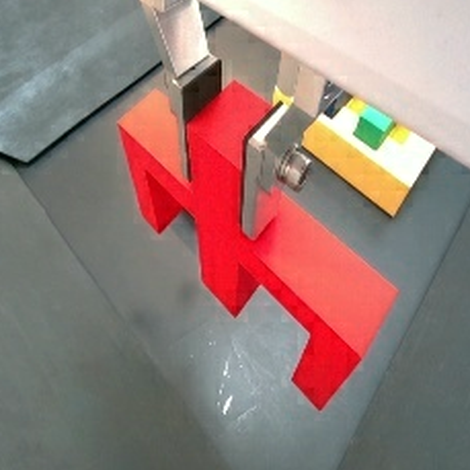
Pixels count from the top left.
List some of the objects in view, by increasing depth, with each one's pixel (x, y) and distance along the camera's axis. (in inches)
green block: [374, 126]; 17.2 in
yellow board: [380, 187]; 18.1 in

